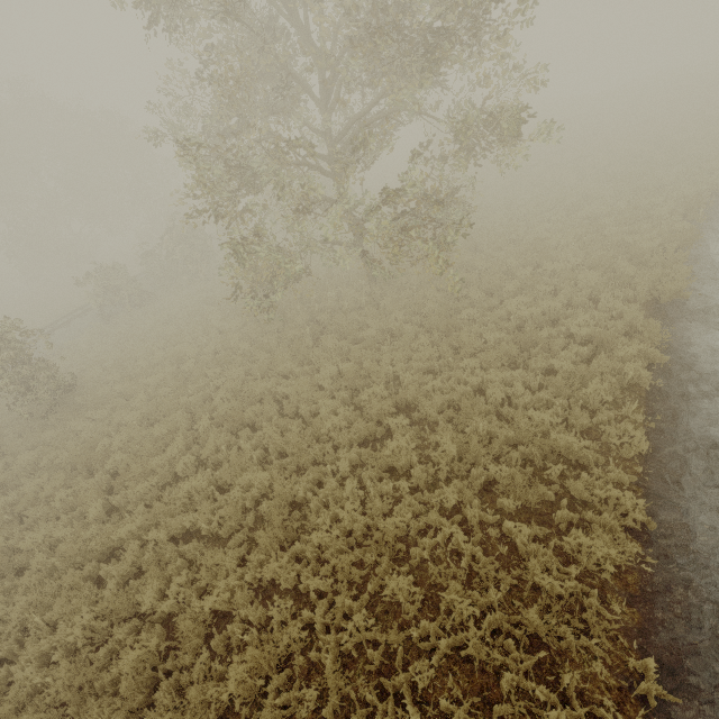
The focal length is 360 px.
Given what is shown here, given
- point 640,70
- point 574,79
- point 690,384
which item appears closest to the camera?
point 690,384

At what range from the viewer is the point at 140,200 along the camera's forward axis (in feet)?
107

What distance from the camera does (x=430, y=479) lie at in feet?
23.1

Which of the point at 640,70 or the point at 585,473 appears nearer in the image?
the point at 585,473

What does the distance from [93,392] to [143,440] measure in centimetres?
470

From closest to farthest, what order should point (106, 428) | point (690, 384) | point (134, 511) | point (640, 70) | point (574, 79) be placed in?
point (690, 384), point (134, 511), point (106, 428), point (640, 70), point (574, 79)

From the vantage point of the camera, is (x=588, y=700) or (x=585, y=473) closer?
(x=588, y=700)

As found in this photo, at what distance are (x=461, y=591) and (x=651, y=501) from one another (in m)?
3.50

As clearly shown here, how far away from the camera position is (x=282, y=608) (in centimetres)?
607

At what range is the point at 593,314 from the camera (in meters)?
9.70

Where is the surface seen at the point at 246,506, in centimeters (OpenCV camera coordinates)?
(-241, 313, 766)

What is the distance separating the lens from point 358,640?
5.35 meters

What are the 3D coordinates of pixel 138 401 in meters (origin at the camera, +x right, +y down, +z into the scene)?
(-7.34, 1.40, 11.95)

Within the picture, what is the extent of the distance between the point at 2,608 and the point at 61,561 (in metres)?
1.25

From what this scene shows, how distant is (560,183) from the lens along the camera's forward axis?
18438 mm

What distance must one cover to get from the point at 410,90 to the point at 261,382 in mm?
8966

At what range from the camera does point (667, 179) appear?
48.9 ft

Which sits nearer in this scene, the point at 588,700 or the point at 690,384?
the point at 588,700

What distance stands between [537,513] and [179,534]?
7234 millimetres

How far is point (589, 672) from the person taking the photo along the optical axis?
4484mm

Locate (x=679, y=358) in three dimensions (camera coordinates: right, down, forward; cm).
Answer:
(716, -1, 805)

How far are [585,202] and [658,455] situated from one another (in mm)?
13360
